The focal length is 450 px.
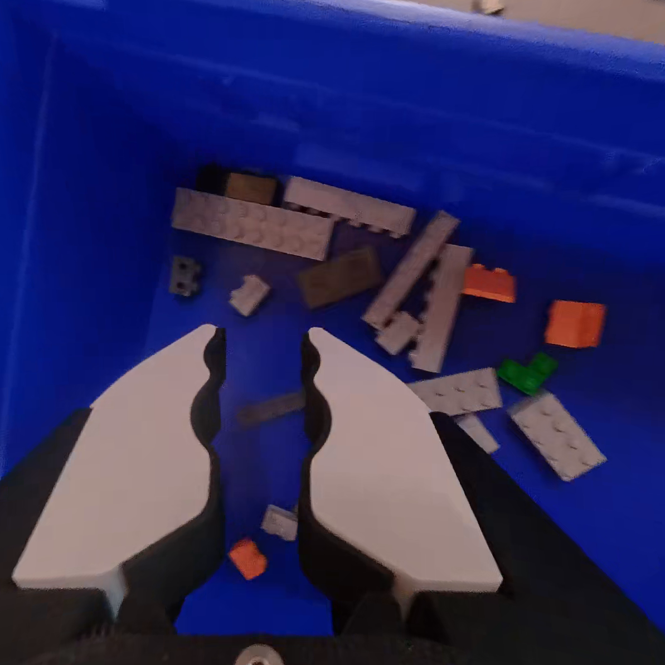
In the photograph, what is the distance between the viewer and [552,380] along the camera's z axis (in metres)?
0.188

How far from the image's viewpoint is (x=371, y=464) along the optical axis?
0.269 ft

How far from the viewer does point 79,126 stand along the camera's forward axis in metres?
0.127

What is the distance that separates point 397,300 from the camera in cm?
17.7

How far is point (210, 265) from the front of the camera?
19.1 centimetres

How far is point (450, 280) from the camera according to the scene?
17.7cm

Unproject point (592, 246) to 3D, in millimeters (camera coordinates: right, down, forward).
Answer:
(87, -28, 172)

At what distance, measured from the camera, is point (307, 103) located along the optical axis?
0.384 ft

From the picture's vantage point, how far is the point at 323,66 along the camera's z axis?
0.098 metres

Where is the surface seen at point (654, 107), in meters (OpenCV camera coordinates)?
(0.054, -0.038, 0.090)

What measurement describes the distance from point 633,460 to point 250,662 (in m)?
0.188

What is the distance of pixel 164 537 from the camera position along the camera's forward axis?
6.2cm

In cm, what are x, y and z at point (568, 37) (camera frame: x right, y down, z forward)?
(3.6, -4.6, 8.1)
